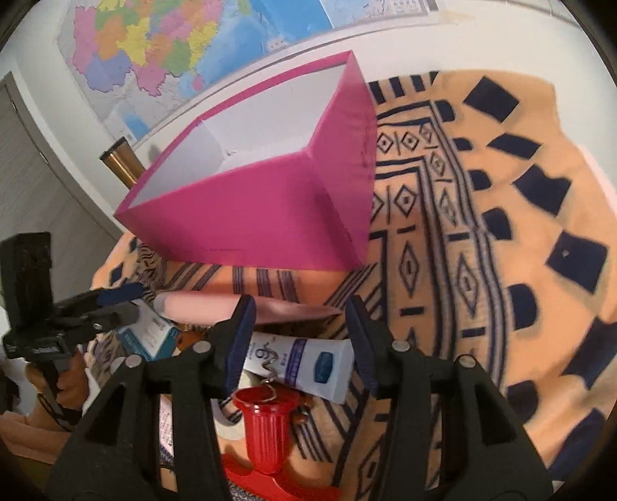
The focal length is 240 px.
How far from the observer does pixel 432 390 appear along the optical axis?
0.06 metres

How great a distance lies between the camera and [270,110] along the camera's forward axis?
32.3 cm

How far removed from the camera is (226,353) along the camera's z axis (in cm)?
7.2

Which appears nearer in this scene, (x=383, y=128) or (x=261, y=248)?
(x=261, y=248)

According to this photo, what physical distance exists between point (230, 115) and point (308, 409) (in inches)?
15.97

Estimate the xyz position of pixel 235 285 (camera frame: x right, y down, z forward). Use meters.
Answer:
(-0.061, 0.042, 0.219)

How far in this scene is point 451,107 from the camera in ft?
0.72

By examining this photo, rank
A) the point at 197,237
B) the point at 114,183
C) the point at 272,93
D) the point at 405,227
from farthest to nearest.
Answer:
the point at 114,183 > the point at 272,93 > the point at 197,237 > the point at 405,227

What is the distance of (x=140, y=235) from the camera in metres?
0.26

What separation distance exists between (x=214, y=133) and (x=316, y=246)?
13.67 inches

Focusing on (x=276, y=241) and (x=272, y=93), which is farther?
(x=272, y=93)

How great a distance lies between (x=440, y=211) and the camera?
163 mm

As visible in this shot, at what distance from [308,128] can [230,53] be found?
195mm

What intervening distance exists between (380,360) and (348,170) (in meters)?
0.11

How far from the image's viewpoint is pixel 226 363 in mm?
69

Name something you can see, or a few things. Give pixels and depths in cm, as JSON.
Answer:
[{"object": "red corkscrew", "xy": [266, 428], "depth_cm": 9.4}, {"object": "white-and-blue tube", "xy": [309, 362], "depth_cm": 11.8}, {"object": "gold tumbler", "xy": [120, 162], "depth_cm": 42.7}, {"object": "pink box", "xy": [251, 216], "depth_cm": 14.9}]

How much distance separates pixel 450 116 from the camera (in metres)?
0.23

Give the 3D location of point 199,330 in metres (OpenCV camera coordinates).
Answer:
(-0.094, 0.084, 0.200)
